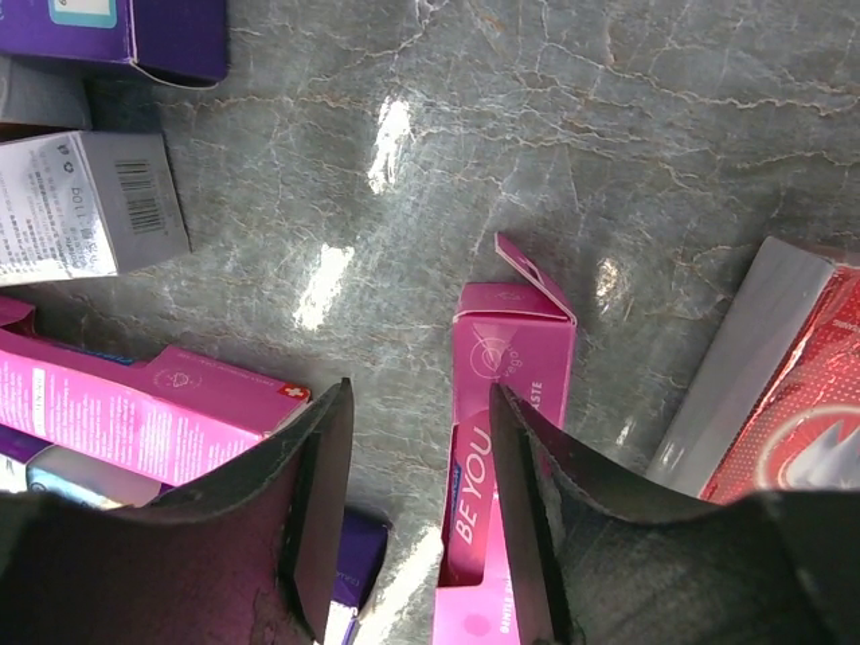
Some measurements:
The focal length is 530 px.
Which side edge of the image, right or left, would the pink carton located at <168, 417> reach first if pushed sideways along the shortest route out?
Left.
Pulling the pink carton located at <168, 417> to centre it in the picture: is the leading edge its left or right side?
Right.
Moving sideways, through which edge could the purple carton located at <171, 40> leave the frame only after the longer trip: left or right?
Right.
